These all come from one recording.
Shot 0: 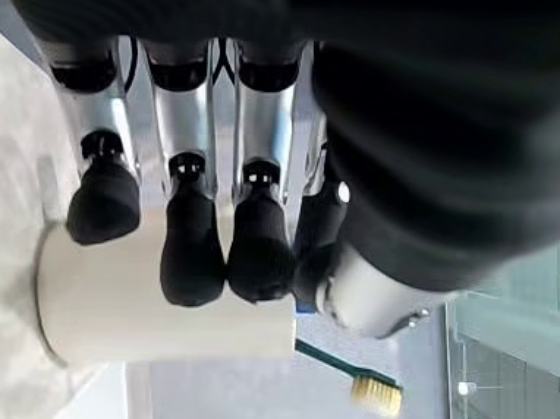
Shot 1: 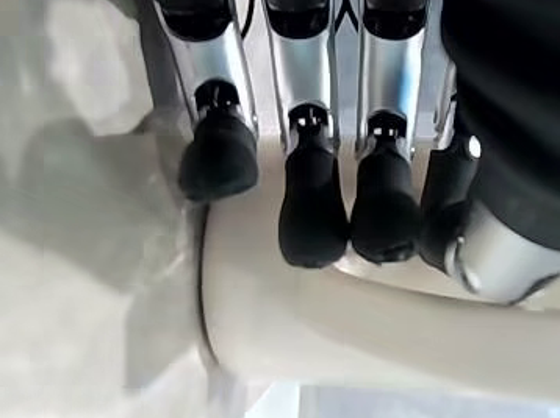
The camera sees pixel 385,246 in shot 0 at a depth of 3 inches.
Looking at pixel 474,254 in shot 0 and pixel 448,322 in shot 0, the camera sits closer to pixel 474,254 in shot 0.
